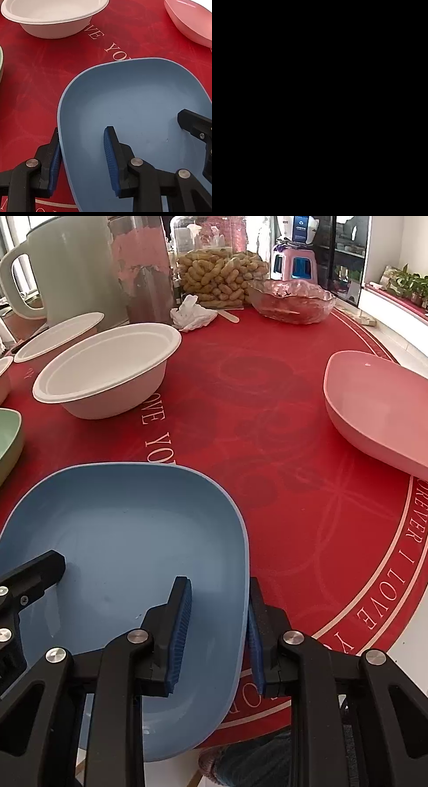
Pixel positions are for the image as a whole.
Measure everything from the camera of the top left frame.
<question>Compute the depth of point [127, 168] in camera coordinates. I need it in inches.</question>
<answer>3.2 in</answer>
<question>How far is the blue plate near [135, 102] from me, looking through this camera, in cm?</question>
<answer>14.6 cm</answer>
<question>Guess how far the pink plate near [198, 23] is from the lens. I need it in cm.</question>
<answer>25.3 cm</answer>
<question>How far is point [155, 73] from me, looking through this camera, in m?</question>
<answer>0.150 m</answer>
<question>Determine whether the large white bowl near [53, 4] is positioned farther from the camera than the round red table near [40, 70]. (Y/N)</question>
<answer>Y</answer>
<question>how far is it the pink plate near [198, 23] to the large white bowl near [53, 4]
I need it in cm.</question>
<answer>27.1 cm</answer>
